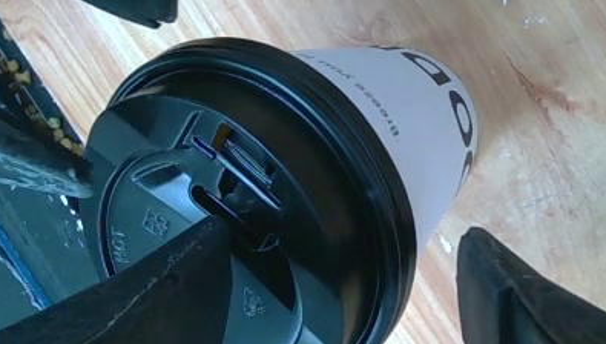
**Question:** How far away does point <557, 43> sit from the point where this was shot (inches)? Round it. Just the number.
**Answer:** 8

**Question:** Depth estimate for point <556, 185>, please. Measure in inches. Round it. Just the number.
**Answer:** 9

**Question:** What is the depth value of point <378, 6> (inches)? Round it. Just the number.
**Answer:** 10

